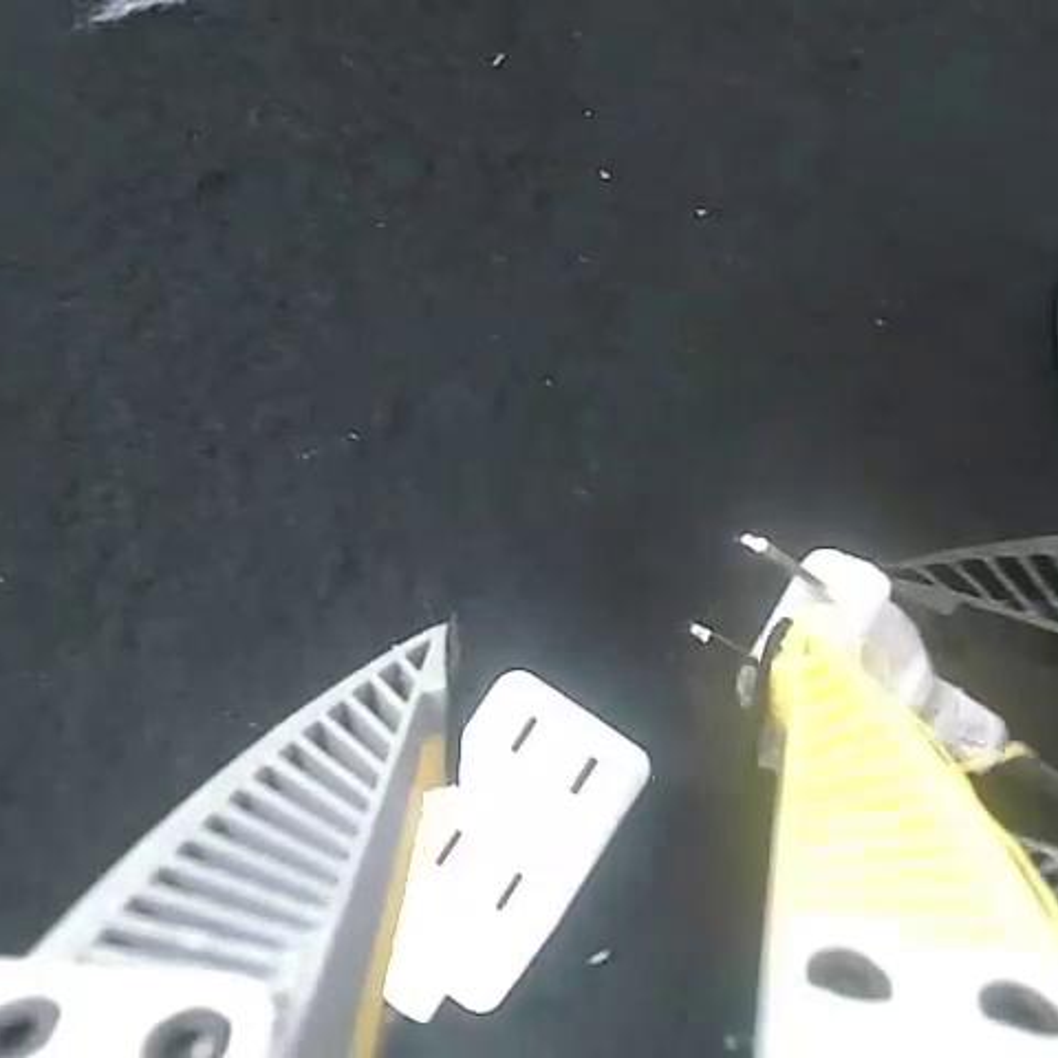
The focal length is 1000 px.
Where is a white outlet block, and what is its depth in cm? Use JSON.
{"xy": [508, 845], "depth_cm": 16.8}
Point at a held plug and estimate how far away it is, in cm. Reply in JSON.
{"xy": [847, 607], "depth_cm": 12.9}
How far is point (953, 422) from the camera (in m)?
0.210
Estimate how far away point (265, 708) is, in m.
0.188
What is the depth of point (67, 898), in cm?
17.7
